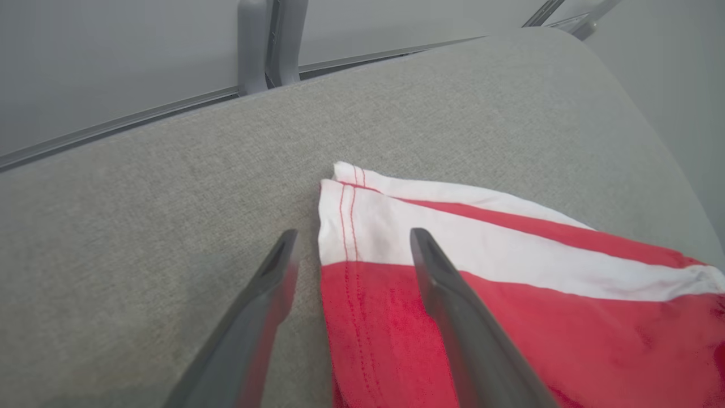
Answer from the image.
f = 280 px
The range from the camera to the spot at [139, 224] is 4.6 inches.
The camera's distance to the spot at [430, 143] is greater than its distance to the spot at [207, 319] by 3.4 inches.
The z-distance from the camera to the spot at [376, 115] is 7.6 inches.
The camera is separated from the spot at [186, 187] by 5.1 inches.
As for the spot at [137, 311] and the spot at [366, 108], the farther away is the spot at [366, 108].
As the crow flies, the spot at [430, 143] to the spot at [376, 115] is 1.7 inches.
